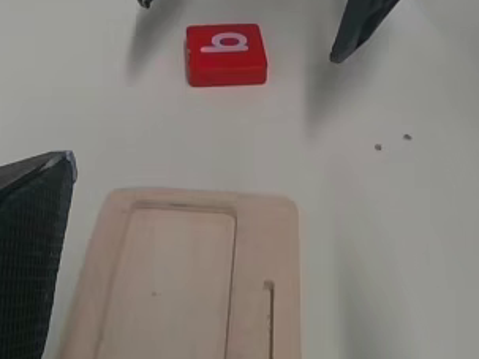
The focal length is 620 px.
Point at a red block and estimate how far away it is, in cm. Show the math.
Pixel: (225, 56)
Edge pixels: (185, 56), (264, 53)
Size in the image = sqrt((264 - 185)^2 + (56 - 53)^2) = 79 px
Actual size: about 3.2 cm
Distance = focal length * actual size / size in the image = 620 * 3.2 / 79 = 25.1 cm
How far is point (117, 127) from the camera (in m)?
0.23
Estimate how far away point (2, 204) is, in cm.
7.5
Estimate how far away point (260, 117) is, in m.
0.24
